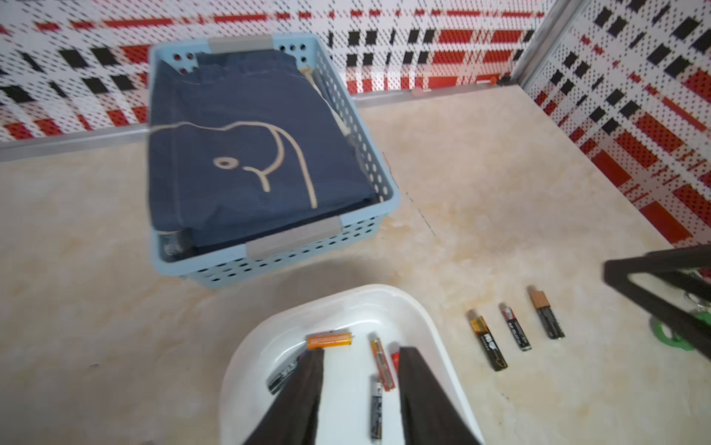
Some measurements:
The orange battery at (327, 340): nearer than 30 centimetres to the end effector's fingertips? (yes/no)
yes
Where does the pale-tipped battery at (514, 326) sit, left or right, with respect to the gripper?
right
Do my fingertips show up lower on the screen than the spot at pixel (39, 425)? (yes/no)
no
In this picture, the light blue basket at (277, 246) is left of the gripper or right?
left
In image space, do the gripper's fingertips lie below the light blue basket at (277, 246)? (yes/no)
yes
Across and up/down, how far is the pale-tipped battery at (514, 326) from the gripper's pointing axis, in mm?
right by 172 millimetres, down by 135 millimetres
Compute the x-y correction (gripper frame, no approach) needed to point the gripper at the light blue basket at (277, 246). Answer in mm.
left by 66 millimetres, down by 22 millimetres
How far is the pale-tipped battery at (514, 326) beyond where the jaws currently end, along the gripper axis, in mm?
approximately 134 millimetres
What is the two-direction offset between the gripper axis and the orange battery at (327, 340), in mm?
left by 31 millimetres, down by 117 millimetres
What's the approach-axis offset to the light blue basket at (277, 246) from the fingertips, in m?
approximately 0.110 metres
